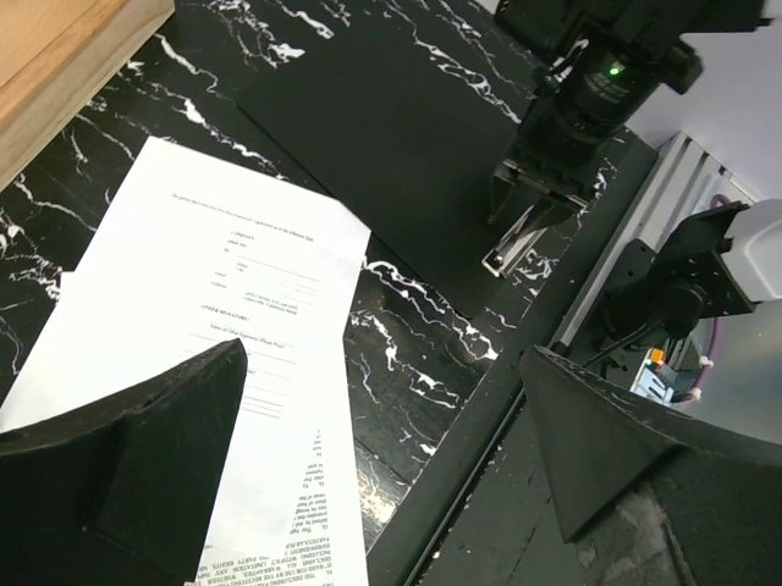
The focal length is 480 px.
Where along the depth axis is the sheet at (210, 250), counting from the camera (cm)?

39.3cm

what's the side-to-side gap from the fingers to the sheet at (210, 250)
(in cm)

Left 15.0cm

